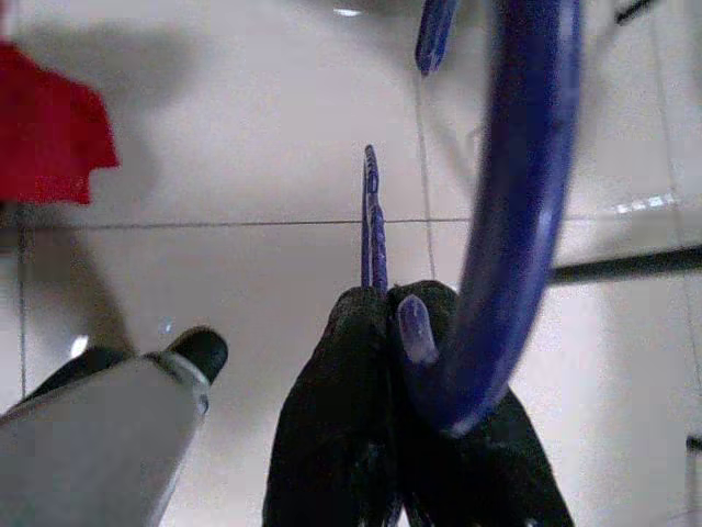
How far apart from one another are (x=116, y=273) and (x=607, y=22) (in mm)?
991

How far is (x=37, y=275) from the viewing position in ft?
1.788

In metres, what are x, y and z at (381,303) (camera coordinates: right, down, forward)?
(0.006, 0.008, 0.079)

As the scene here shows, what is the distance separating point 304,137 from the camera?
656 mm

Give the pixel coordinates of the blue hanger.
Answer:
(517, 209)

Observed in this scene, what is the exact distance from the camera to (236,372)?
1.974 feet

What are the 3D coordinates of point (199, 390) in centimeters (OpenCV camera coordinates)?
(-10.3, 9.2, 30.1)

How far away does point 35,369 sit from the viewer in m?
0.540

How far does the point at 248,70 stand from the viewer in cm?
64.5

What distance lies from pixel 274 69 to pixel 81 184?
1.021 feet

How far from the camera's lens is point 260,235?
24.57 inches

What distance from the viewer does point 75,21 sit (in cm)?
57.8

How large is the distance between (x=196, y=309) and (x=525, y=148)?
0.588 meters

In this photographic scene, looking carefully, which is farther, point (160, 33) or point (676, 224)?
point (676, 224)

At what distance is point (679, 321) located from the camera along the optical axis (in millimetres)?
859

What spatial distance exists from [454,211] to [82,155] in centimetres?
53.3

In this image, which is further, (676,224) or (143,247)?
(676,224)
